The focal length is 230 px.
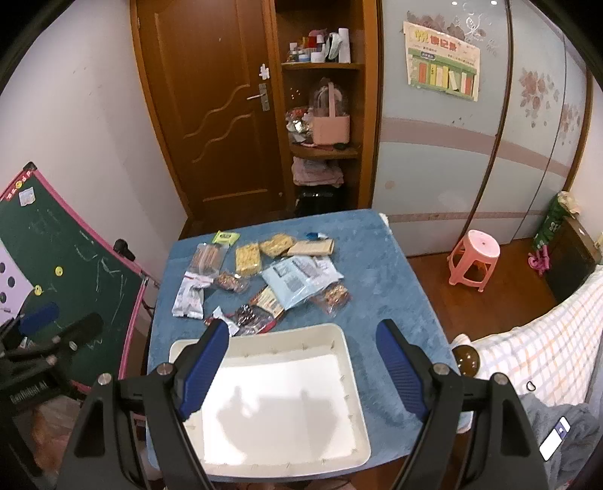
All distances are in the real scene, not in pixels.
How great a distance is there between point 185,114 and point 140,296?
1223 millimetres

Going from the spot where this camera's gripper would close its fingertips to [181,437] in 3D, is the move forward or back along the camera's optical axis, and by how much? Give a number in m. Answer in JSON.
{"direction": "back", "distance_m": 0.082}

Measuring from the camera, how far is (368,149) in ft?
2.841

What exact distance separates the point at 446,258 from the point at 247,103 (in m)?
1.714

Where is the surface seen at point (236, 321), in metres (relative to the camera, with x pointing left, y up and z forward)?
(0.145, -0.137, 0.483)

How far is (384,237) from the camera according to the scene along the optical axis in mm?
625

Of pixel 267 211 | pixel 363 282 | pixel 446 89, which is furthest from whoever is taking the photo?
pixel 267 211

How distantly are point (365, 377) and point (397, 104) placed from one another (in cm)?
95.2

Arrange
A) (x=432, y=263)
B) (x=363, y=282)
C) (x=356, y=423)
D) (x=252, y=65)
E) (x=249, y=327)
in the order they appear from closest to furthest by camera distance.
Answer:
(x=356, y=423) < (x=249, y=327) < (x=363, y=282) < (x=252, y=65) < (x=432, y=263)

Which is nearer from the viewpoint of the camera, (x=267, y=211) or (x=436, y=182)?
(x=436, y=182)

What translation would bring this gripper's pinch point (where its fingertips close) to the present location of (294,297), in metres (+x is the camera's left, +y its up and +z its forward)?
(0.017, -0.041, 0.337)

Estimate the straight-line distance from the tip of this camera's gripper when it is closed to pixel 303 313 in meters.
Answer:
0.371

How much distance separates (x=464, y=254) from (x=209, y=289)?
1.348m

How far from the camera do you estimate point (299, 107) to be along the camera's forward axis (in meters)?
1.220

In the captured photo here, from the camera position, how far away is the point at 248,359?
0.426 m

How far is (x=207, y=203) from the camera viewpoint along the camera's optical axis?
1.744 metres

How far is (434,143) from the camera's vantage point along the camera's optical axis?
84.5 cm

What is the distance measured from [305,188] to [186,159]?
0.932m

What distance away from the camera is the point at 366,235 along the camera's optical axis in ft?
2.093

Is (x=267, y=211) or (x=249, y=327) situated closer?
(x=249, y=327)

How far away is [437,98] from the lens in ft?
2.212

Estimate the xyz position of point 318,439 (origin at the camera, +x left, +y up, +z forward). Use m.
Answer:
(-0.029, -0.316, 0.315)

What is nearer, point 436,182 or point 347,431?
point 347,431

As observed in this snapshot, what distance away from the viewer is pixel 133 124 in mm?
945

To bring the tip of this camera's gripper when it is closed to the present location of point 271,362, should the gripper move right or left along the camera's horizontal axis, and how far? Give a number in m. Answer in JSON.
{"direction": "left", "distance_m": 0.061}

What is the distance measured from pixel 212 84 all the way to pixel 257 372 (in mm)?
1555

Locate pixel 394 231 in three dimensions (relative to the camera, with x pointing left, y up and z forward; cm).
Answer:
(-54.2, 16.7, 126.5)
